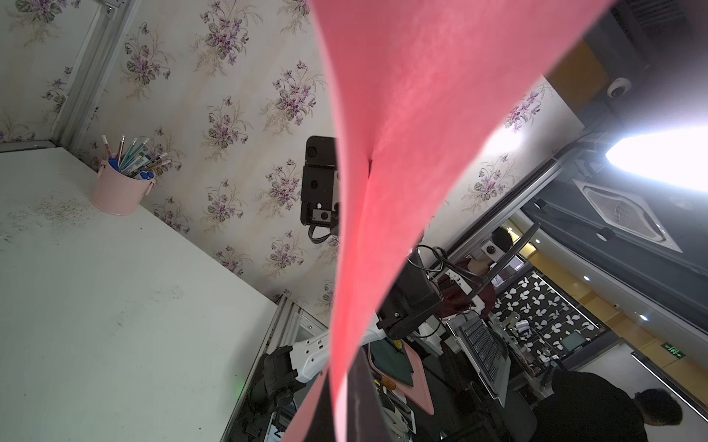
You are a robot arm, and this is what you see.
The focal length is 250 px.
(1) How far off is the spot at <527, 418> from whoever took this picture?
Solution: The depth is 71.7 inches.
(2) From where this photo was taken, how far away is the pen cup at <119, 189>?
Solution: Roughly 23.4 inches from the viewpoint.
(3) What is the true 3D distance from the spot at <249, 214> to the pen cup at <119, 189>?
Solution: I'd say 11.9 inches.
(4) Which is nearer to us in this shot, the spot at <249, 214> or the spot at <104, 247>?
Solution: That would be the spot at <104, 247>.
